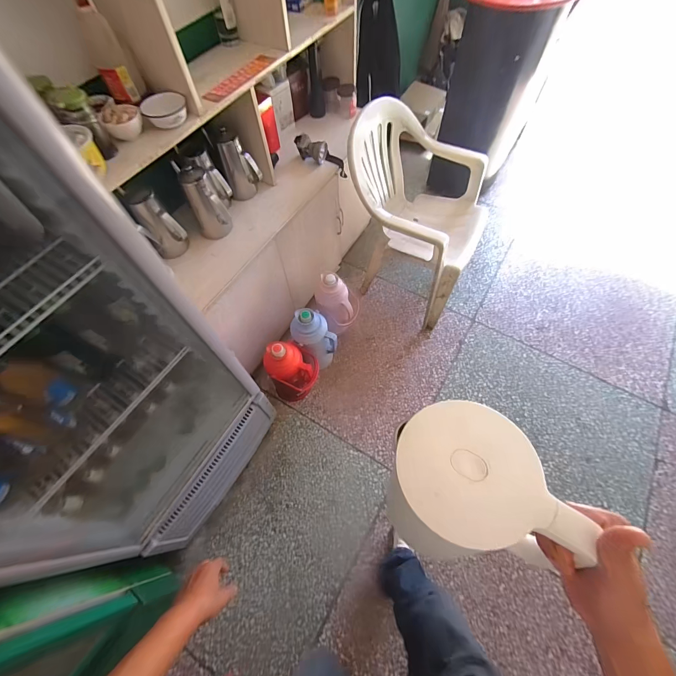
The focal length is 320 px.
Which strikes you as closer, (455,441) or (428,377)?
(455,441)

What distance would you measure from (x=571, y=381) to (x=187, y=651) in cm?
178.6

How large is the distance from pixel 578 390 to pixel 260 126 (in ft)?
5.375

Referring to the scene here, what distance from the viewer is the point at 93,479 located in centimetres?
81.1

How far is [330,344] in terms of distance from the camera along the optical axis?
4.575 ft

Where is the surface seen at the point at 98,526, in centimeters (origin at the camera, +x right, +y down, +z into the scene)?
(-63.5, 50.1, 85.6)

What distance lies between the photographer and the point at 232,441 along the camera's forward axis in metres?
1.099

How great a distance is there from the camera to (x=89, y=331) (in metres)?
0.680

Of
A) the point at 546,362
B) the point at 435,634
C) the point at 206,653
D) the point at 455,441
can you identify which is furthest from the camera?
the point at 546,362

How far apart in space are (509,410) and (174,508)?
1.293 meters

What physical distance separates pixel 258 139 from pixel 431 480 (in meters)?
1.189

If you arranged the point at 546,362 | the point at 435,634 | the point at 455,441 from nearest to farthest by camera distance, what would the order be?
1. the point at 455,441
2. the point at 435,634
3. the point at 546,362

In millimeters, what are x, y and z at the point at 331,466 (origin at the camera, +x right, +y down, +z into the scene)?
(-27, 509, 1284)

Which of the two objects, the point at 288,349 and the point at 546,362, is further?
the point at 546,362

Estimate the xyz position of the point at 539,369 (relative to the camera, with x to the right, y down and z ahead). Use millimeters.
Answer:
(914, 142, 1464)

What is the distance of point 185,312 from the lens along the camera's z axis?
0.671m

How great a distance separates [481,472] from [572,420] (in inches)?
53.07

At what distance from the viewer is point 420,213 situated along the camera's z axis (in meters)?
1.472

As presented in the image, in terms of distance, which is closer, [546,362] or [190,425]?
[190,425]

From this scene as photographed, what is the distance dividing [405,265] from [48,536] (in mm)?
1665

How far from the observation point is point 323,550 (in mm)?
1166

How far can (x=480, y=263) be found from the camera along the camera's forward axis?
1.766m

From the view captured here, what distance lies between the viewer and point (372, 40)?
1.623 metres
